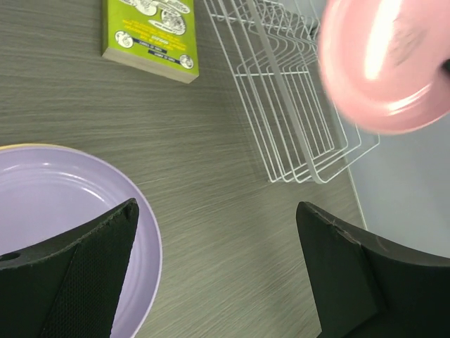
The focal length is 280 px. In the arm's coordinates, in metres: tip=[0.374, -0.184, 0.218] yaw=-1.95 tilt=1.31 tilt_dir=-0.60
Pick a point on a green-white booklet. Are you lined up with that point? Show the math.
Green-white booklet: at (149, 34)
Spot straight below the gripper: (101, 238)
Error right in the picture ≈ 0.011 m
Error up in the picture ≈ 0.263 m
Picture right, in the arm's axes = (cos(yaw), sin(yaw)) = (cos(-1.95), sin(-1.95)) = (-0.370, -0.929)
Picture up, in the arm's axes = (-sin(yaw), cos(yaw)) = (0.929, -0.370)
Move = error right * picture right + error up * picture up = 0.011 * (-0.370, -0.929) + 0.263 * (0.929, -0.370) = (0.240, -0.108) m
Goal = tip + move = (0.374, -0.184) + (0.240, -0.108) = (0.614, -0.292) m
Length of the move = sqrt(0.240^2 + (-0.108)^2) = 0.263 m
Lined up (within 0.02 m)? 0.263 >= 0.02, so no
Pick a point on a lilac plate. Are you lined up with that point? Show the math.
Lilac plate: at (55, 188)
Spot straight below the gripper: (101, 238)
Error right in the picture ≈ -0.055 m
Error up in the picture ≈ 0.039 m
Picture right, in the arm's axes = (cos(yaw), sin(yaw)) = (cos(-1.95), sin(-1.95)) = (-0.370, -0.929)
Picture up, in the arm's axes = (-sin(yaw), cos(yaw)) = (0.929, -0.370)
Move = error right * picture right + error up * picture up = -0.055 * (-0.370, -0.929) + 0.039 * (0.929, -0.370) = (0.057, 0.037) m
Goal = tip + move = (0.374, -0.184) + (0.057, 0.037) = (0.431, -0.147) m
Length of the move = sqrt(0.057^2 + 0.037^2) = 0.068 m
Lined up (within 0.02 m)? 0.068 >= 0.02, so no
